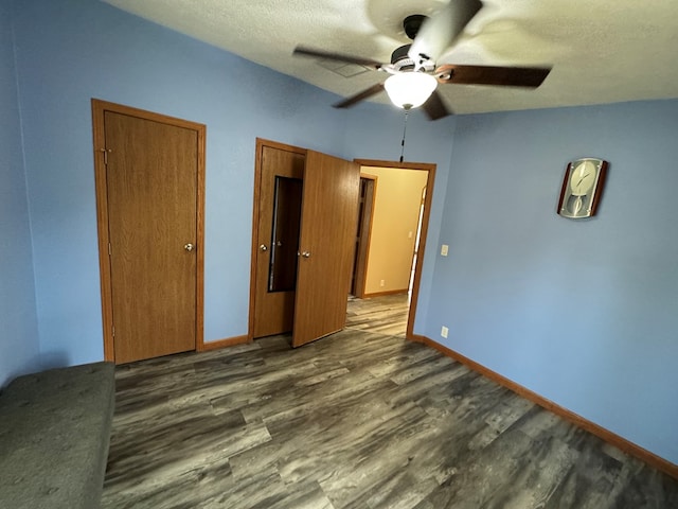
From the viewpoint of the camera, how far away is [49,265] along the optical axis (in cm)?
189

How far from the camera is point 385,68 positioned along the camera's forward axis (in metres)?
1.39

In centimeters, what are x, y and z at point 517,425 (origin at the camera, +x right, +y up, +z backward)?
(135, -129, -214)

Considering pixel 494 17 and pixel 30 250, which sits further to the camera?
pixel 30 250

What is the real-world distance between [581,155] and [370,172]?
269 cm

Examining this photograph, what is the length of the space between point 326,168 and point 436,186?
1.24 meters

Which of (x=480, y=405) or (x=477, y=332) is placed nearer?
(x=480, y=405)

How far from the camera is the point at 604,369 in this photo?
2111 millimetres

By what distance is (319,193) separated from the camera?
9.02 ft

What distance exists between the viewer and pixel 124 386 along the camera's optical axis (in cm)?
211

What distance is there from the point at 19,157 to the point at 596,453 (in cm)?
417

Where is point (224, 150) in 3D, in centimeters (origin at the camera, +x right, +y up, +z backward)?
(-99, 90, -245)

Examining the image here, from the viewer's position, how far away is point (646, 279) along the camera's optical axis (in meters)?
1.95

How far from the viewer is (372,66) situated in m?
1.44

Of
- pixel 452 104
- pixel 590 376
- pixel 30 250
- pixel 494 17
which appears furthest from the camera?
pixel 452 104

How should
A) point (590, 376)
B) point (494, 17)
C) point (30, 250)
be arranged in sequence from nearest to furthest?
1. point (494, 17)
2. point (30, 250)
3. point (590, 376)

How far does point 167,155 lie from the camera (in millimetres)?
2209

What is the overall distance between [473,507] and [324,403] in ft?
3.48

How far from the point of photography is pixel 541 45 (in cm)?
162

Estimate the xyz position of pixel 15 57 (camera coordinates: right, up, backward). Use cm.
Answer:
(-187, 114, -164)

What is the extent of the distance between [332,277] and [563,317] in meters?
2.08

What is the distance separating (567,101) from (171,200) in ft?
10.5

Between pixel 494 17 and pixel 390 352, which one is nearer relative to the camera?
pixel 494 17
